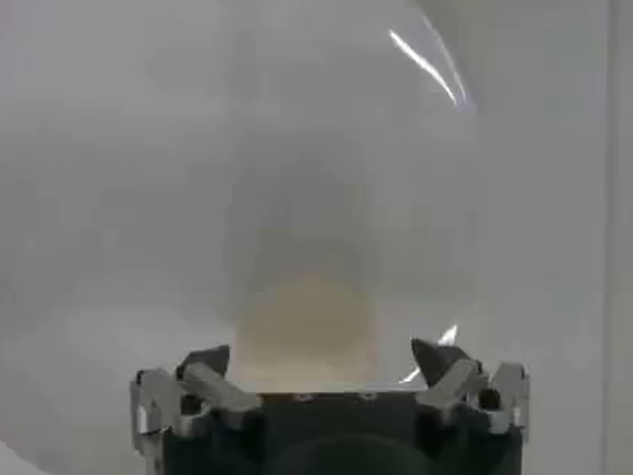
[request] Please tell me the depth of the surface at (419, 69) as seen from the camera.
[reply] roughly 0.261 metres
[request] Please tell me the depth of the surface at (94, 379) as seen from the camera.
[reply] roughly 0.222 metres
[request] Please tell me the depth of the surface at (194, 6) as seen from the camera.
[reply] roughly 0.230 metres
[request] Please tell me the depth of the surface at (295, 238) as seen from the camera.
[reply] roughly 0.255 metres
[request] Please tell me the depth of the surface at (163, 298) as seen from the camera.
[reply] roughly 0.233 metres
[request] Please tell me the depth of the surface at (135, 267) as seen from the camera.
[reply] roughly 0.228 metres
